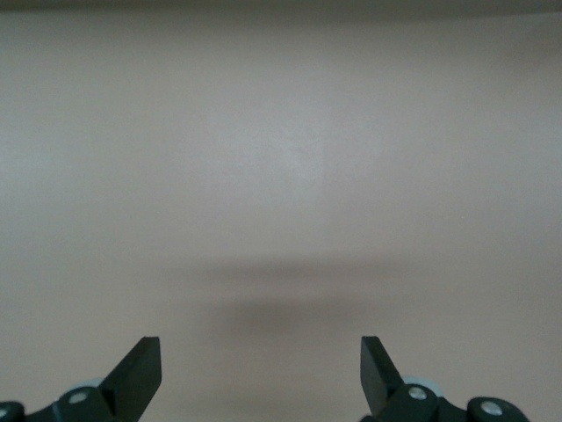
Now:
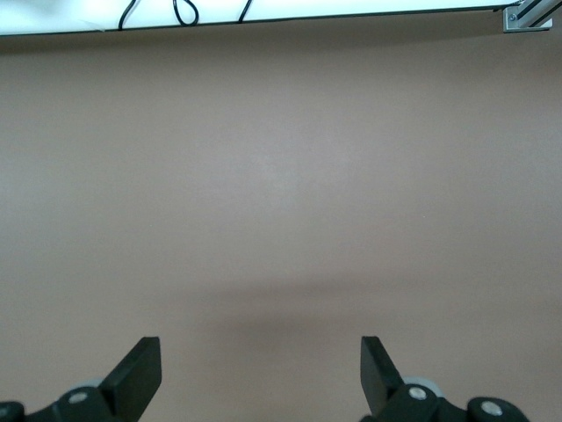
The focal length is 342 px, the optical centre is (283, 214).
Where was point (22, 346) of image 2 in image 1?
[15, 333]
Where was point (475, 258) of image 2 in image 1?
[515, 268]
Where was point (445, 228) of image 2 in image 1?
[484, 232]
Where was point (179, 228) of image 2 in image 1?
[189, 215]
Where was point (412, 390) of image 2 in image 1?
on the gripper
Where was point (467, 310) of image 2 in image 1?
[501, 323]
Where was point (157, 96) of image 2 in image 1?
[171, 65]
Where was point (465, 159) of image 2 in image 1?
[513, 156]
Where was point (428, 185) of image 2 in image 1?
[468, 184]
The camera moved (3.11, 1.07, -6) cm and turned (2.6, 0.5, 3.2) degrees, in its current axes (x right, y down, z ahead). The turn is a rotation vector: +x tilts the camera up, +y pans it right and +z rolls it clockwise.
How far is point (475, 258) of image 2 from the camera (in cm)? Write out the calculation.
Same point in image 1: (515, 268)
Lens distortion: small
Corrected for the turn = (515, 268) rotated by (-2.6, -0.5, -3.2) degrees = (515, 271)
Disparity in x = 515 - 475 = 40 px
Pixels from centre = 515 - 283 = 232 px
Depth = (focal length * move right - pixels from centre * move ahead) / disparity = (342 * 3.11 - 232 * (-6)) / 40 = (1063.62 - (-1392)) / 40 = 2455.62 / 40 = 61.4 cm
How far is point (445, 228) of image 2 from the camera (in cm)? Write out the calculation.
Same point in image 1: (484, 232)
Lens distortion: small
Corrected for the turn = (484, 232) rotated by (-2.6, -0.5, -3.2) degrees = (482, 236)
Disparity in x = 482 - 445 = 37 px
Pixels from centre = 482 - 283 = 199 px
Depth = (focal length * move right - pixels from centre * move ahead) / disparity = (342 * 3.11 - 199 * (-6)) / 37 = (1063.62 - (-1194)) / 37 = 2257.62 / 37 = 61.0 cm
